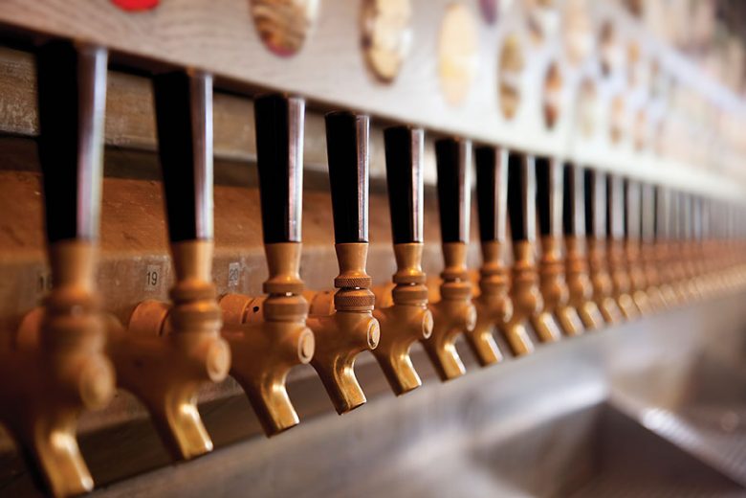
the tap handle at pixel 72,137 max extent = 0.094 meters
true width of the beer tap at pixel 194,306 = 0.040 meters
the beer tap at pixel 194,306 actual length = 0.201 meters
